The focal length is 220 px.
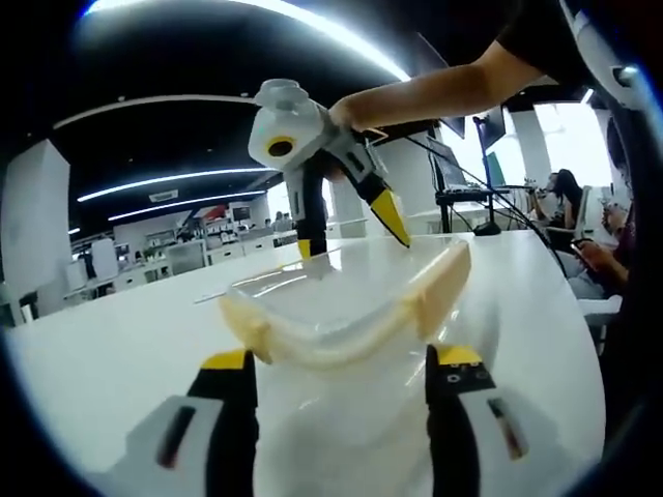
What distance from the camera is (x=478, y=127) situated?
1.227 meters

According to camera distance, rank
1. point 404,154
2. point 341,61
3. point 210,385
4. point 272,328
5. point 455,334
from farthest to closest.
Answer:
point 404,154 → point 341,61 → point 455,334 → point 272,328 → point 210,385

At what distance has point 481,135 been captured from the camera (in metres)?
1.233

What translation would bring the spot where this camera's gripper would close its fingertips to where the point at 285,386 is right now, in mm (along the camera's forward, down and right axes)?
(15, 56, -36)

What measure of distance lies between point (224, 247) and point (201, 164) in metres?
2.750

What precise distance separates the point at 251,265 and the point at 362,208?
3876mm

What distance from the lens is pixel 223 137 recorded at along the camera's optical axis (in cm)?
316.1

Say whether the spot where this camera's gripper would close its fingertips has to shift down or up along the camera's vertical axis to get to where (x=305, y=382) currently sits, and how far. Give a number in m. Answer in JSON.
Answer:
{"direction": "down", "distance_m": 0.053}

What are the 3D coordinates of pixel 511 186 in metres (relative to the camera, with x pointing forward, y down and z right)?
(1.085, -0.413, 1.195)

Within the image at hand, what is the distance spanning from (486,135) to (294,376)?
1.864 metres

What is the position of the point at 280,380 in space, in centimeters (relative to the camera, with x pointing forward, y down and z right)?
(14.7, 10.6, -4.4)

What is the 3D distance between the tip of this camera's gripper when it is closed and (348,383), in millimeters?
51

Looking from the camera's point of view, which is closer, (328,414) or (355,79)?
(328,414)

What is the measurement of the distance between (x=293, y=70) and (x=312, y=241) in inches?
114.61

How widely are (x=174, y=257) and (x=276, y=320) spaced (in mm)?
2212

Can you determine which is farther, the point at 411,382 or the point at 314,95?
the point at 314,95

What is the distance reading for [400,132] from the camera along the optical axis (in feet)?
15.167

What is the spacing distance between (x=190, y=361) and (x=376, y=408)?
0.194 metres

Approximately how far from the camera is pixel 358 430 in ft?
0.299

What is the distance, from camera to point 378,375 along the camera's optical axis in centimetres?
13.9

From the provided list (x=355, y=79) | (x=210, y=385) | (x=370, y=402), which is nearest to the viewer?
(x=210, y=385)

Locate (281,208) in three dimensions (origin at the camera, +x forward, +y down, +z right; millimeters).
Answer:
(5443, -1004, -1399)

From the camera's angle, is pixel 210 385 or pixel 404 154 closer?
pixel 210 385

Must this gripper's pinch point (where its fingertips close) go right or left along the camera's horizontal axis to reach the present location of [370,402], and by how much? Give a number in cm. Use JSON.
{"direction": "right", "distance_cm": 2.5}

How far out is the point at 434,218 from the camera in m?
2.169

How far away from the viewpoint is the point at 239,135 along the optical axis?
3319 mm

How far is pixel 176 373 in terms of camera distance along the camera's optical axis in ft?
0.486
